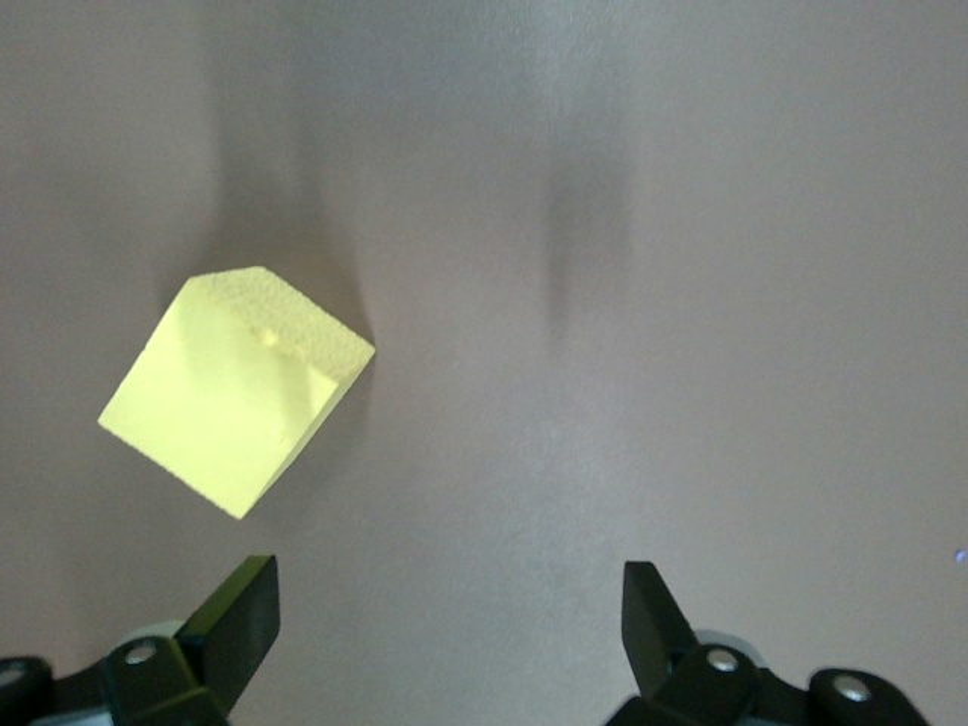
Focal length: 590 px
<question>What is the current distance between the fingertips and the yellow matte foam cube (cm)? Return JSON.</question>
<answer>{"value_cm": 9.9}</answer>
